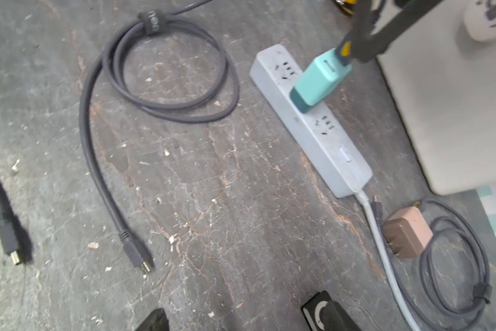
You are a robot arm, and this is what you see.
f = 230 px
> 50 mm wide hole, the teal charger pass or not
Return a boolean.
True
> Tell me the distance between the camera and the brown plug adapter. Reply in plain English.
The brown plug adapter is at a depth of 254 mm.
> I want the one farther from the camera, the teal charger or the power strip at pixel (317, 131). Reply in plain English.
Checking the teal charger against the power strip at pixel (317, 131), the farther from the camera turns out to be the power strip.
